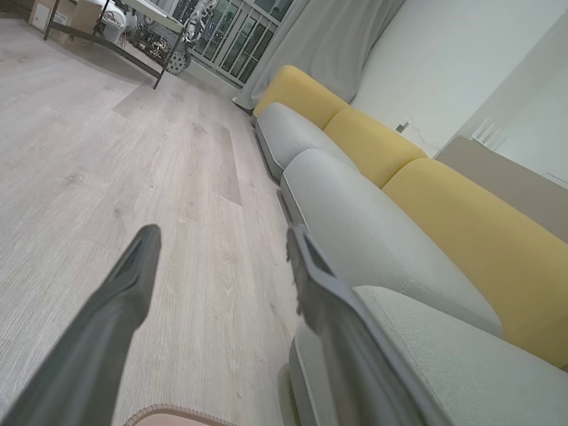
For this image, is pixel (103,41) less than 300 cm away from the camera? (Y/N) Y
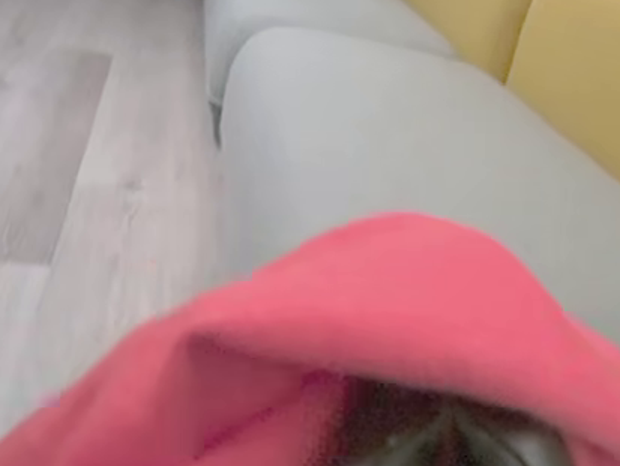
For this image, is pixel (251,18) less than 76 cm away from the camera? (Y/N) N
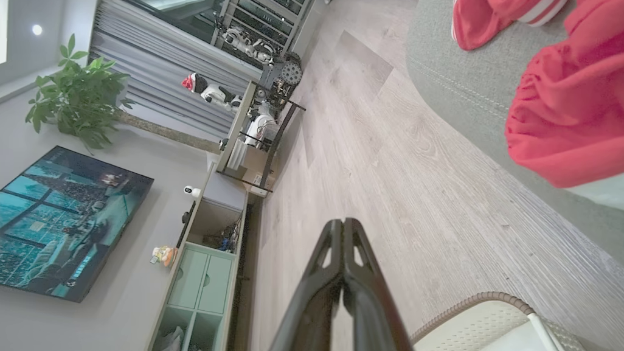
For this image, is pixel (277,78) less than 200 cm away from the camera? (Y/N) N
